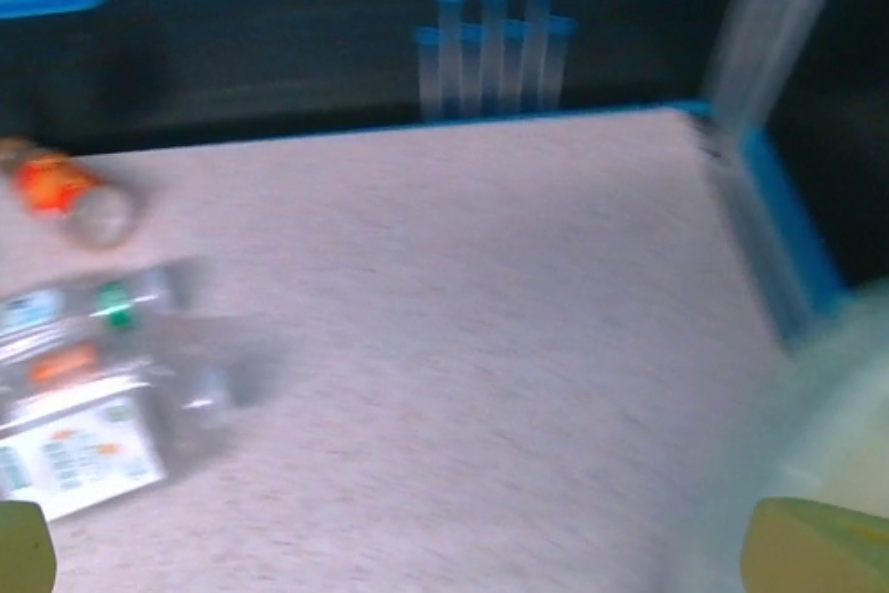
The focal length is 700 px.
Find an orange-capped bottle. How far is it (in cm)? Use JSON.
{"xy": [93, 209], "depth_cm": 55.9}
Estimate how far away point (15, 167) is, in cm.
60.8
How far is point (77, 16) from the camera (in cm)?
57.2
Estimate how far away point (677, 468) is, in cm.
45.1
